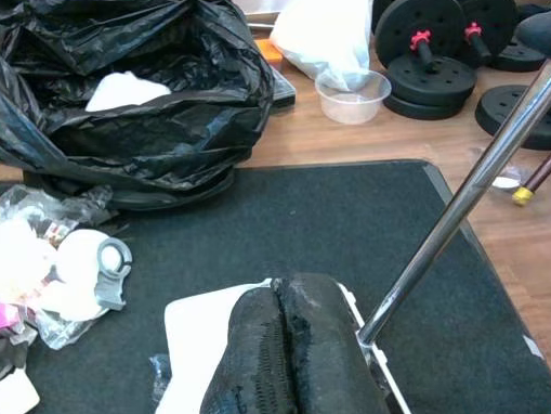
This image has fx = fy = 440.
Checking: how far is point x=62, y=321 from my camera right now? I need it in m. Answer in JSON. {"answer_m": 0.591}
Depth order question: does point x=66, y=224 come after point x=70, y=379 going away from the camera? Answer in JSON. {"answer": true}
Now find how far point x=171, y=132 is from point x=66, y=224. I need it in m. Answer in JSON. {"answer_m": 0.231}
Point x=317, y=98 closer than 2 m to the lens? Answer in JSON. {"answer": true}
